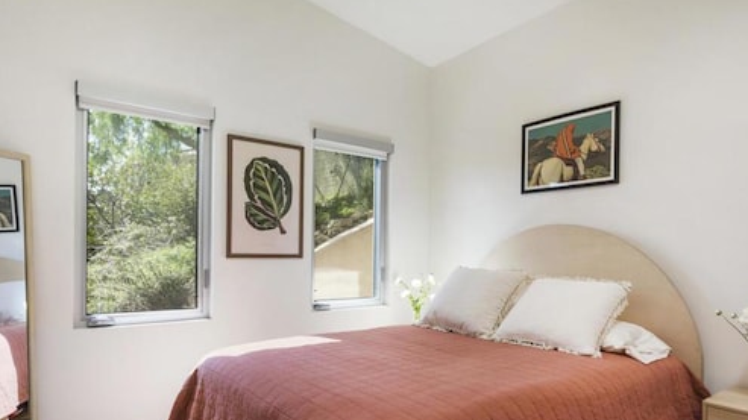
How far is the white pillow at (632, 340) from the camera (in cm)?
222.3
